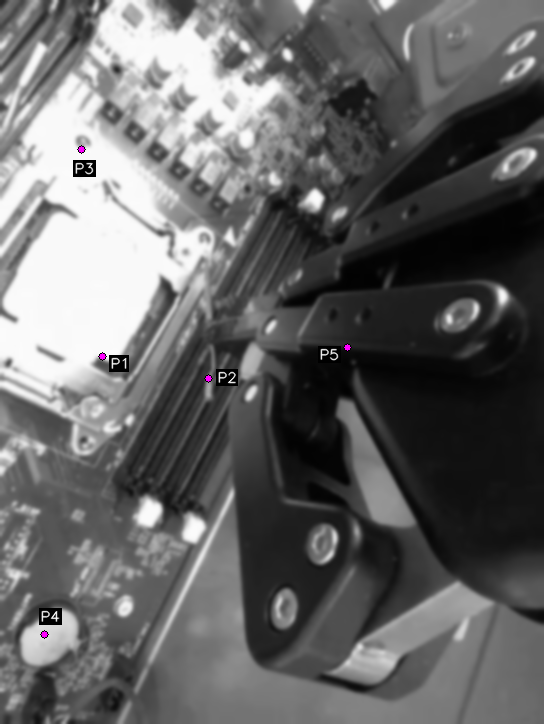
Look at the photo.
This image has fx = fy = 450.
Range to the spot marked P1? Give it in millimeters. About 161 mm.
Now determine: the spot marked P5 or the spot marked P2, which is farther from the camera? The spot marked P2.
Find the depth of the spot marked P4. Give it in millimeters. About 157 mm.
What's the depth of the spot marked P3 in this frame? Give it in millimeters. About 158 mm.
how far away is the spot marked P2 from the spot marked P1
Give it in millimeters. About 47 mm.
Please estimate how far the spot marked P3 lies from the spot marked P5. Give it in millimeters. About 133 mm.
